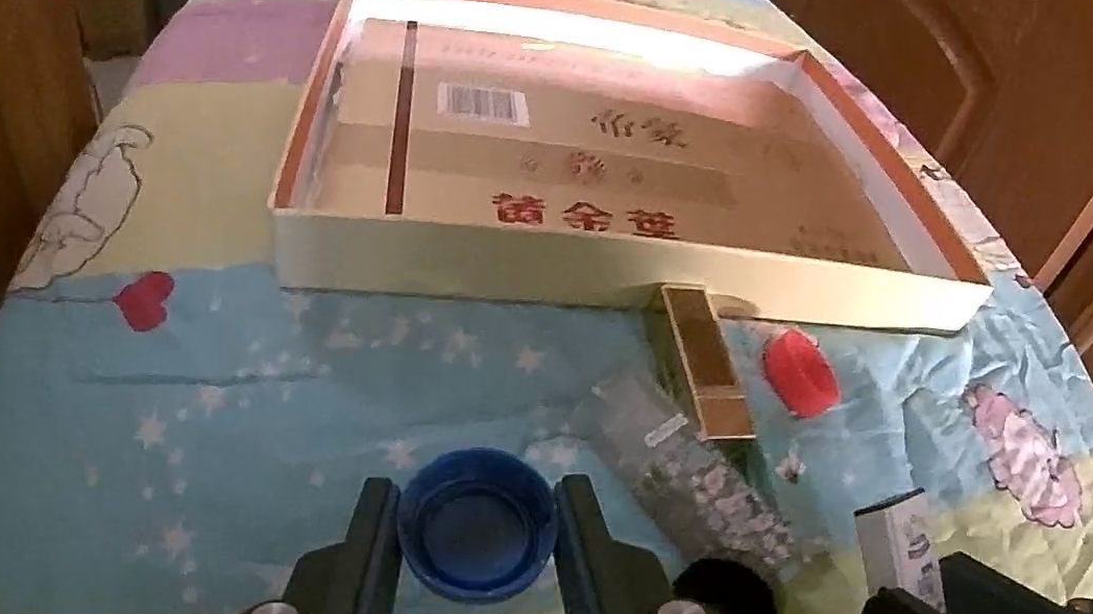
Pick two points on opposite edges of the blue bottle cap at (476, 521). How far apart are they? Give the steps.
True size ≈ 3.0 cm
Edge pixels: (476, 448), (476, 603)
Size in the image = 603 - 448 = 155 px
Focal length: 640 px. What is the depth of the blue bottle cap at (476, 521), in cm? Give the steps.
Distance = focal length · true size / size in the image = 640 · 3.0 / 155 = 12.4 cm
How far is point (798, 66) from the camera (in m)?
0.368
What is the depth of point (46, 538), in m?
0.135
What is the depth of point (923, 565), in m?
0.130
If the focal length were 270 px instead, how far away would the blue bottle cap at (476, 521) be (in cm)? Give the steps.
Distance = focal length · true size / size in the image = 270 · 3.0 / 155 = 5.2 cm
